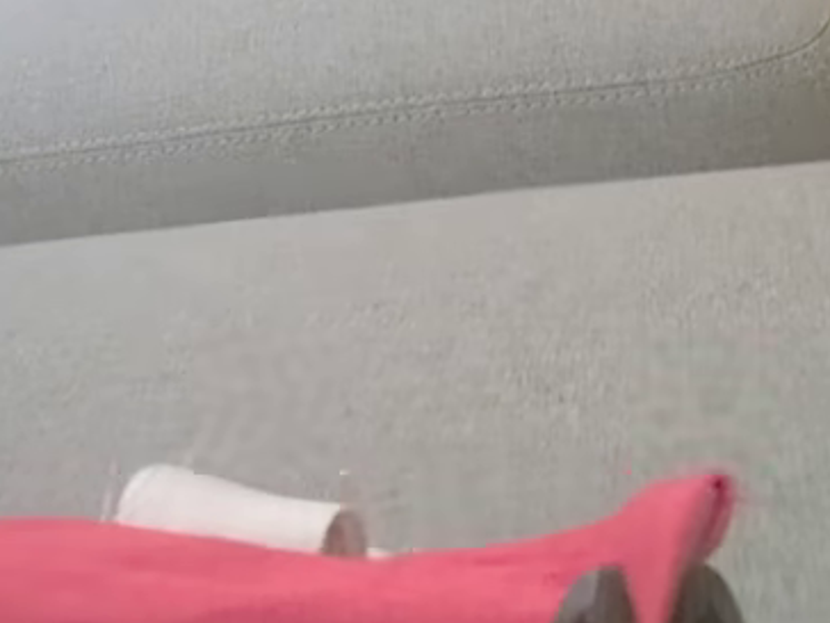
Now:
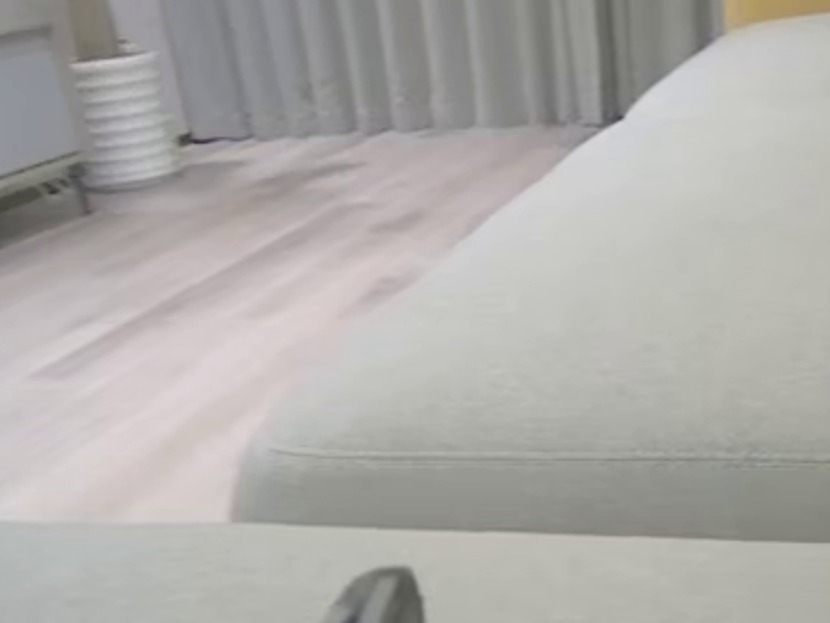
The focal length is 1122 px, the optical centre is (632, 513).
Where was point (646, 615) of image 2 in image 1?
[184, 314]
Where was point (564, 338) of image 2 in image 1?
out of view
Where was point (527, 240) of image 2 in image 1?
out of view
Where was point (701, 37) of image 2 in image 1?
out of view
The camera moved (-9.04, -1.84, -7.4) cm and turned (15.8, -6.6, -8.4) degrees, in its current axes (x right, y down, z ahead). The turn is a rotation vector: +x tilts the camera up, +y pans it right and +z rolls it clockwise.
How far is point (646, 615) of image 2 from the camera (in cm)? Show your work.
Same point in image 1: (184, 314)
Lens distortion: small
Corrected for the turn = (184, 314) rotated by (-15.8, 6.6, 8.4) degrees = (344, 576)
Parallax in x = 344 - 646 = -302 px
Pixels from centre = 344 - 632 = -288 px
Depth = (focal length * move right - pixels from centre * move ahead) / parallax = (1122 * (-9.04) - (-288) * (-7.4)) / (-302) = (-10142.88 - 2131.2) / (-302) = -12274.08 / (-302) = 40.6 cm
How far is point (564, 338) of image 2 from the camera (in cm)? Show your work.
Same point in image 1: out of view, so can't triangulate
Estimated depth ~ 72.7 cm
